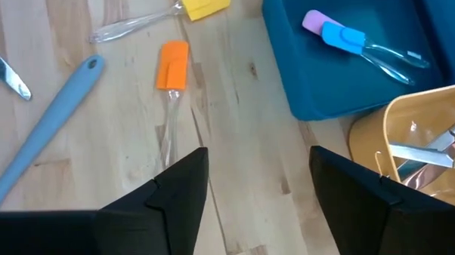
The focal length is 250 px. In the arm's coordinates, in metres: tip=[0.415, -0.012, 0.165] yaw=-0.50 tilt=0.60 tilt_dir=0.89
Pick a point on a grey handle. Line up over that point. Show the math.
Grey handle: at (83, 78)
Where the gripper would land: (231, 168)
Offset right in the image: about -0.159 m
Offset up in the image: about 0.091 m
Image right, in the arm's axes = (cos(yaw), sin(yaw)) = (cos(-0.50), sin(-0.50)) = (0.878, -0.479)
Image up, in the arm's axes = (-sin(yaw), cos(yaw)) = (0.479, 0.878)
Move = offset right * image right + offset up * image up = -0.159 * (0.878, -0.479) + 0.091 * (0.479, 0.878) = (-0.096, 0.156) m
Goal = tip + move = (0.415, -0.012) + (-0.096, 0.156) = (0.319, 0.144) m
Length of the move = sqrt((-0.096)^2 + 0.156^2) = 0.183 m
Already lined up (within 0.02 m)? 0.183 >= 0.02, so no
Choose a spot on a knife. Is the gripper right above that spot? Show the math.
Knife: at (17, 84)
Where the gripper would land: (231, 168)
Offset right in the image: about -0.225 m
Offset up in the image: about 0.083 m
Image right, in the arm's axes = (cos(yaw), sin(yaw)) = (cos(-0.50), sin(-0.50)) = (0.878, -0.479)
Image up, in the arm's axes = (-sin(yaw), cos(yaw)) = (0.479, 0.878)
Move = offset right * image right + offset up * image up = -0.225 * (0.878, -0.479) + 0.083 * (0.479, 0.878) = (-0.158, 0.181) m
Goal = tip + move = (0.415, -0.012) + (-0.158, 0.181) = (0.257, 0.169) m
Length of the move = sqrt((-0.158)^2 + 0.181^2) = 0.240 m
Lined up (within 0.02 m)? 0.240 >= 0.02, so no
